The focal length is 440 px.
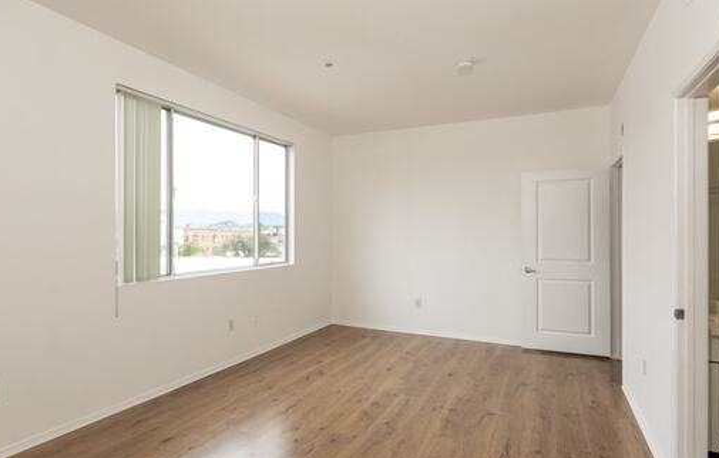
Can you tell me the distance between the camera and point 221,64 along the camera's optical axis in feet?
11.9

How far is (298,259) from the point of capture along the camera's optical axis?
219 inches

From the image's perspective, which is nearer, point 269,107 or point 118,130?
point 118,130

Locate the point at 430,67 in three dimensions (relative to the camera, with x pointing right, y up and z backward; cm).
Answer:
(59, 136, -374)

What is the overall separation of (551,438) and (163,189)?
11.3ft

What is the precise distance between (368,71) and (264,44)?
984 millimetres

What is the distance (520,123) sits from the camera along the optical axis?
5.38 m

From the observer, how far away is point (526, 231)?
16.9 ft

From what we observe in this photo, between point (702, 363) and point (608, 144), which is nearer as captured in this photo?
point (702, 363)

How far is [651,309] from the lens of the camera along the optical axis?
9.42 feet

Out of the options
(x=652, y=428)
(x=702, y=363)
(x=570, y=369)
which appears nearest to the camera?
(x=702, y=363)

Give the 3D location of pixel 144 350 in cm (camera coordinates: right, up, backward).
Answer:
(-169, -96, -339)

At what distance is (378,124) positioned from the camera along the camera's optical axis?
5704 mm

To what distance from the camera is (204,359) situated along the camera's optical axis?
4013 millimetres

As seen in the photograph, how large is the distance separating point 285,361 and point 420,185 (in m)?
2.85

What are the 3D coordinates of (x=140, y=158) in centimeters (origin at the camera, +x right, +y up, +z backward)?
(-173, 55, -337)

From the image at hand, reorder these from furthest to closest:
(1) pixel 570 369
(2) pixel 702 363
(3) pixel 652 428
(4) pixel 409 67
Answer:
(1) pixel 570 369 > (4) pixel 409 67 > (3) pixel 652 428 > (2) pixel 702 363

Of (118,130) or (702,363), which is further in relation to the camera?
(118,130)

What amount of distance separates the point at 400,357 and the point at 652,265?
2.65 metres

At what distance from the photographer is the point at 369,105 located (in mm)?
4875

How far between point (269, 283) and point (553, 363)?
3112mm

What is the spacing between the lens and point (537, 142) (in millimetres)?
5305

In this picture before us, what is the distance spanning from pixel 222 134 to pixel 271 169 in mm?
956
